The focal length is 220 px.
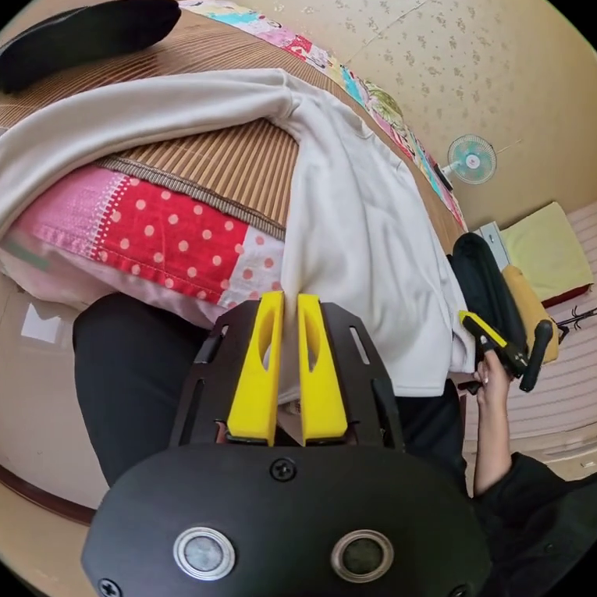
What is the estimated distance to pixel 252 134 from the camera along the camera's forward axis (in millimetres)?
262

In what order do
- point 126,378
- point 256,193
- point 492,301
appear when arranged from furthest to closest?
point 492,301
point 256,193
point 126,378

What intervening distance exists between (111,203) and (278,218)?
0.173m

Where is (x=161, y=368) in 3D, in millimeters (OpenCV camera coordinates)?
(-137, 71, 191)

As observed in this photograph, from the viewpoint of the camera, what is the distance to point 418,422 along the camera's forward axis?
0.519 m

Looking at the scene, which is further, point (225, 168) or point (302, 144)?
point (302, 144)

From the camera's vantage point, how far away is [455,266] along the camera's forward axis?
1.891 feet

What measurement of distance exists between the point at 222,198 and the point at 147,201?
7.3 centimetres

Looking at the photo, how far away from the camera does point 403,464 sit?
0.046 meters

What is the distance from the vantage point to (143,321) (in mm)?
205

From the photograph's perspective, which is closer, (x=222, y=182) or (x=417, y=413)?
(x=222, y=182)

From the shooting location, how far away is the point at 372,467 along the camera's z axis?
47 mm

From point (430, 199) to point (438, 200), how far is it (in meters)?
0.269

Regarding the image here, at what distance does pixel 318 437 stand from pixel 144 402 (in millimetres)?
188

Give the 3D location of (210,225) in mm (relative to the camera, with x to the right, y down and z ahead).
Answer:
(-84, -70, 195)

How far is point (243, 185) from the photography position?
0.225 meters

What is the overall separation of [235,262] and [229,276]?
0.048ft

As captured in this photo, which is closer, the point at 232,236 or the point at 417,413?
the point at 232,236

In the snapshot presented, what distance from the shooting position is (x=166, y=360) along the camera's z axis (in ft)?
0.652

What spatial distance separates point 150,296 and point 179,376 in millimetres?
87

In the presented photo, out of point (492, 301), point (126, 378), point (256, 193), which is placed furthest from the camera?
point (492, 301)

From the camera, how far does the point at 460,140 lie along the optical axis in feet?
4.178

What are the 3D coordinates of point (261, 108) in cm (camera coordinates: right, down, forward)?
(-5.2, -27.9, 25.2)
